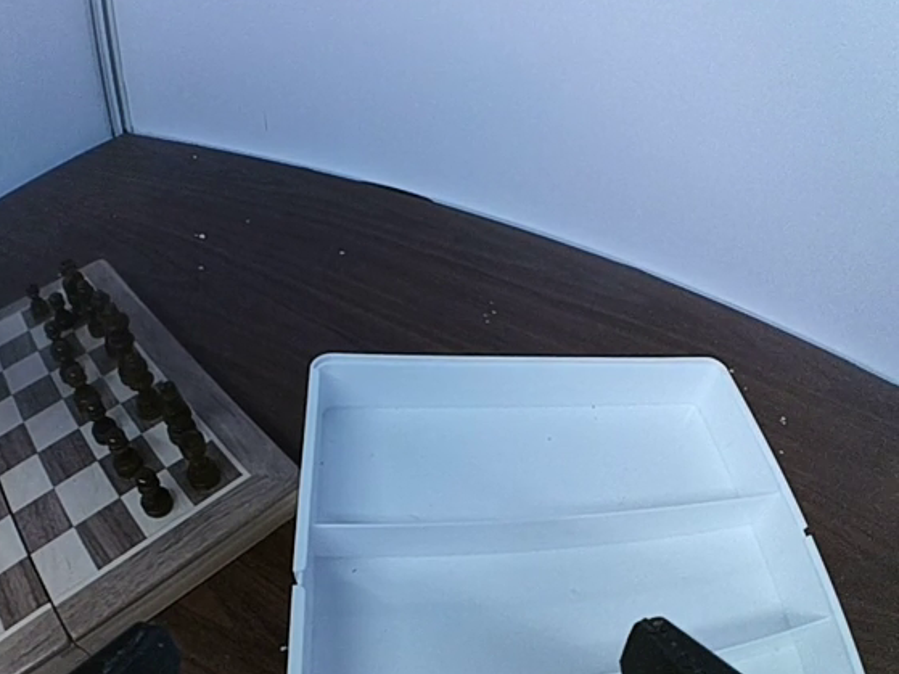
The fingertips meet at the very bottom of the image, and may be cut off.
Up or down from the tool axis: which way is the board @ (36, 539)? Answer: In the gripper's frame, pointing straight at the board @ (36, 539) requires the gripper to move down.
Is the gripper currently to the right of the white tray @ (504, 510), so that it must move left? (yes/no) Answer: no
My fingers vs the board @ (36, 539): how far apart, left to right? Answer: The left/right gap between the gripper fingers and the board @ (36, 539) measures 18.3 cm left.
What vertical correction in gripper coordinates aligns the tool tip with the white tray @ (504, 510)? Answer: The up/down offset of the white tray @ (504, 510) from the tool axis, in the gripper's frame, is 9.7 cm down.
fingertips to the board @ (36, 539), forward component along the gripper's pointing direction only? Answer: The remaining forward travel before the fingers are even with the board @ (36, 539) is 11.1 cm.
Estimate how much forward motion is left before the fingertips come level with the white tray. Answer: The fingertips would come level with the white tray after a forward move of 16.8 cm.
